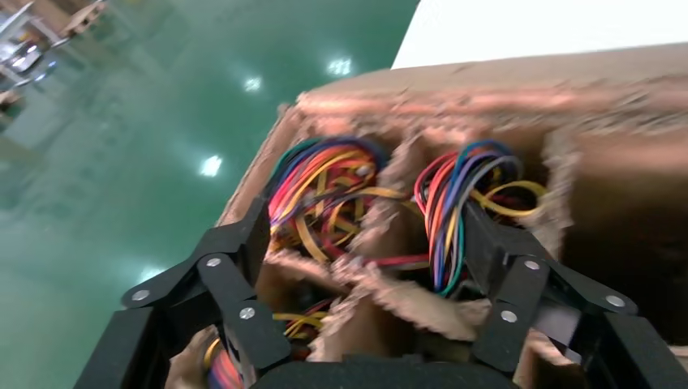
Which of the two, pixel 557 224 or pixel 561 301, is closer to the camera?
pixel 561 301

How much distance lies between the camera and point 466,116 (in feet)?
0.62

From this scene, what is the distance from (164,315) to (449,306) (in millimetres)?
121

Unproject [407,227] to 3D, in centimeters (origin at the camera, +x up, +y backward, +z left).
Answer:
(-1.6, -19.6, -3.5)

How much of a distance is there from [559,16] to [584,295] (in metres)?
0.59

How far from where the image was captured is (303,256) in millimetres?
198

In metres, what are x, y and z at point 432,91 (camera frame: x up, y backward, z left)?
(0.060, -0.197, -0.049)

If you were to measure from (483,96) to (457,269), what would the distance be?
3.51 inches

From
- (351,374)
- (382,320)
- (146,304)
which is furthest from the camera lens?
(382,320)

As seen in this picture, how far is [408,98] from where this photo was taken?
0.674 ft

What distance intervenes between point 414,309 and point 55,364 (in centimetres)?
238.2

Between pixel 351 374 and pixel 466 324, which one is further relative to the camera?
pixel 466 324

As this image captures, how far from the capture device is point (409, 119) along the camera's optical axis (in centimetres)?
20.9

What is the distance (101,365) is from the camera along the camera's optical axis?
7.6cm

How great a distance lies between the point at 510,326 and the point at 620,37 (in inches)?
22.44

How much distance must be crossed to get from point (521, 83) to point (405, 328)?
5.58 inches

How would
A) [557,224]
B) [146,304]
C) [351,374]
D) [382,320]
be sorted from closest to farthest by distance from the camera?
[351,374], [146,304], [557,224], [382,320]

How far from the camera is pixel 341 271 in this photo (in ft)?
0.59

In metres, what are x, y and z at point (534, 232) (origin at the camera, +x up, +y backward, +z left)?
(-0.015, -0.153, -0.083)

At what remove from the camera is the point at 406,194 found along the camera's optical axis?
19.5cm

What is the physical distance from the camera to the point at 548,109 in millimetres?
167

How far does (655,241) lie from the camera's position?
0.678ft
